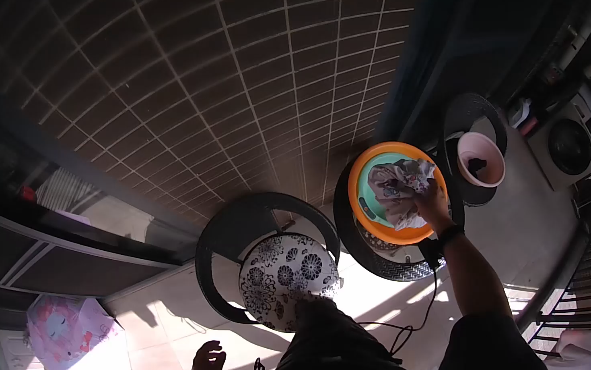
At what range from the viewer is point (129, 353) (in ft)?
3.670

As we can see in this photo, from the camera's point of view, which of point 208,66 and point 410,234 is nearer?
point 208,66

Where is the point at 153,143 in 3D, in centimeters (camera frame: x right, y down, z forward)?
(-28.5, -8.3, 42.9)

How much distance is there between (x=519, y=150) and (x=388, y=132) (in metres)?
1.527

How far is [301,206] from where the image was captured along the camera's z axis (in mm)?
853

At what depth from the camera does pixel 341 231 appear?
2.858 ft

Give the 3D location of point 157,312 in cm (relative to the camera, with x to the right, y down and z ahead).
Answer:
(-91.1, 82.3, 126.7)

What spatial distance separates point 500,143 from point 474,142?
187 mm

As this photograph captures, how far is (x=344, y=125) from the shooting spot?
2.392 feet

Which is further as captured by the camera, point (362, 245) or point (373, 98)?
point (362, 245)

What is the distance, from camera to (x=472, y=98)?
1.011 meters

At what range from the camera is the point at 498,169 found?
3.158ft

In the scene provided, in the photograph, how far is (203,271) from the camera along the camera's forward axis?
30.83 inches

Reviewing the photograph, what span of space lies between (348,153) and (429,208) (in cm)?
49.5

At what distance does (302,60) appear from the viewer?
1.416 feet

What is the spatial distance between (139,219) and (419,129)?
5.657 ft

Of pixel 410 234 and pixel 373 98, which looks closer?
pixel 373 98

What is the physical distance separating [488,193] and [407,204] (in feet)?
3.190

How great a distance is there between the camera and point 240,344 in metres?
1.153

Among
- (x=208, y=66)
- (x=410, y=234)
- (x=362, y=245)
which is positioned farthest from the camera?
(x=362, y=245)

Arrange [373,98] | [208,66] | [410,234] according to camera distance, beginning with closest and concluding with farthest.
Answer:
[208,66]
[373,98]
[410,234]

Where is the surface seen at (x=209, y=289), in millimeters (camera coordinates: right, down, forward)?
(-317, 379, 806)

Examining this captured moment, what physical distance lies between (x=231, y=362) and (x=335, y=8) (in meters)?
1.557
